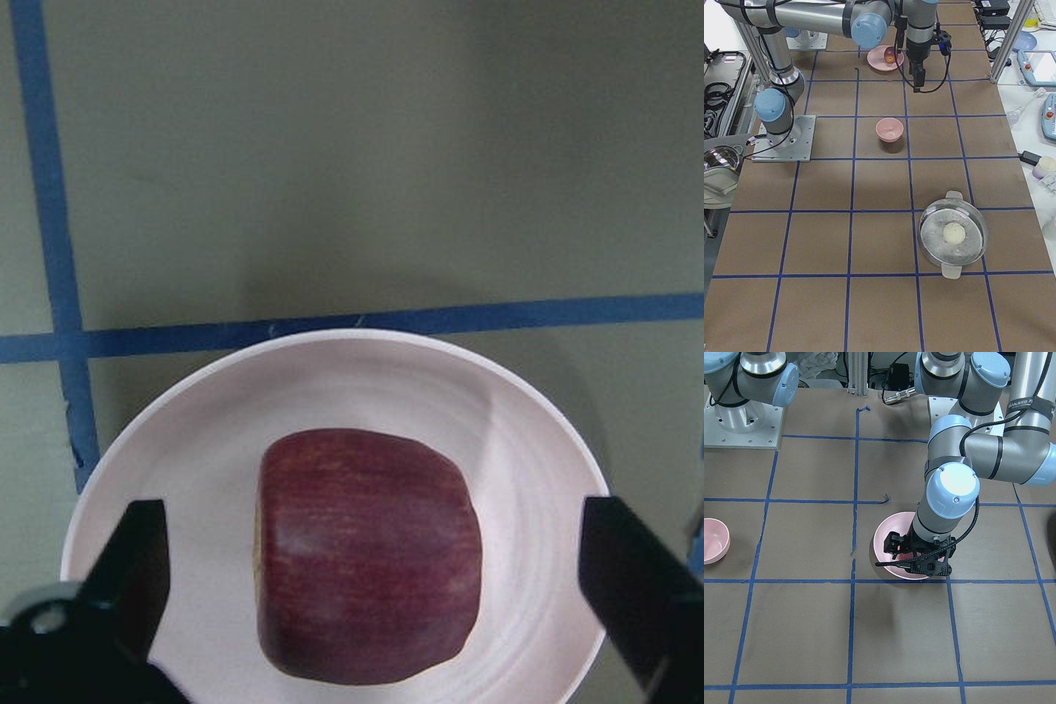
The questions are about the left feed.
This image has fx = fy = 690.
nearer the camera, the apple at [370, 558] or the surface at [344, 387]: the apple at [370, 558]
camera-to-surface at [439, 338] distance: 249 mm
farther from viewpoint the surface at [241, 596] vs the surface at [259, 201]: the surface at [241, 596]
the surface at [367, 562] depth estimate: 183 mm
